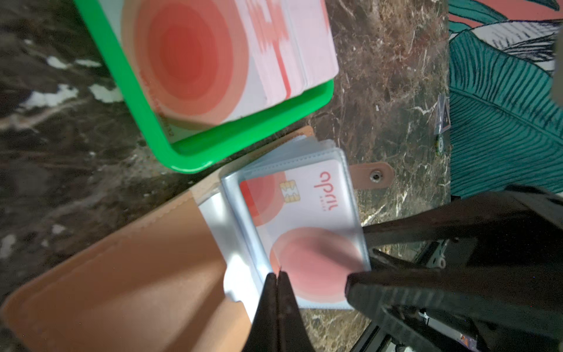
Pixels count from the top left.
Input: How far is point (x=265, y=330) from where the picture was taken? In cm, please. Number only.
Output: 6.2
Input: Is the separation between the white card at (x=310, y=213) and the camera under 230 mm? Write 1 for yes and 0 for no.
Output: 1
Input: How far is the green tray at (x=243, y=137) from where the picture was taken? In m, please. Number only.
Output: 0.077
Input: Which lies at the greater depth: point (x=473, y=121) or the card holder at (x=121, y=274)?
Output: point (x=473, y=121)
